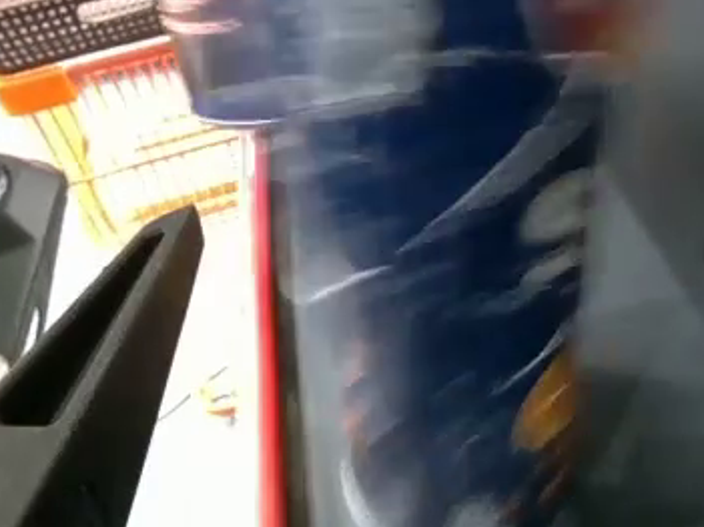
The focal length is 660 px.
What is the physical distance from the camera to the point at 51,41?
2.183 ft

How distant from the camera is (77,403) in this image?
0.272 ft

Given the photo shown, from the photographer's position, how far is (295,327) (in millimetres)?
248

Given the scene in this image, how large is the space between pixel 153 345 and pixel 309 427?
0.126 metres

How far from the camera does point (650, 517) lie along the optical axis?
187mm

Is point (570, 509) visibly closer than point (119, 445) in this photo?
No

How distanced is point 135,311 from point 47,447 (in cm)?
2.4

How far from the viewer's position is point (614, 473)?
19.8cm

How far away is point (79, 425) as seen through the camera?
0.081 meters

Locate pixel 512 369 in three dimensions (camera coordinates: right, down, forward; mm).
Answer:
(31, 21, 126)

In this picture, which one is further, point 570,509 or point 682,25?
point 682,25

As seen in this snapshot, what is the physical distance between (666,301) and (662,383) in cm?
3.5

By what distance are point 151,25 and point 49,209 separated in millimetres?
250

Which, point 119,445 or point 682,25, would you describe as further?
point 682,25

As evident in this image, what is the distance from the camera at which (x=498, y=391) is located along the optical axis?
129 millimetres

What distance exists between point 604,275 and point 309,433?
126 millimetres

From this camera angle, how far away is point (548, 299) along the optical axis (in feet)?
0.388

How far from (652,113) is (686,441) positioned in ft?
0.571

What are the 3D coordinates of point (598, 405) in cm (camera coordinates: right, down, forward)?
(8.3, 4.8, 21.4)

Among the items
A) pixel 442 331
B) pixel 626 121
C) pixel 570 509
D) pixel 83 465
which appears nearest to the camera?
pixel 83 465

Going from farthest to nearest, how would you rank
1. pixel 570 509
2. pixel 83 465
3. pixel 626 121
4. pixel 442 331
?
1. pixel 626 121
2. pixel 570 509
3. pixel 442 331
4. pixel 83 465

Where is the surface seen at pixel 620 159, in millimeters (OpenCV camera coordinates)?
(122, -48, 288)

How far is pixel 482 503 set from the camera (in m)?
0.153
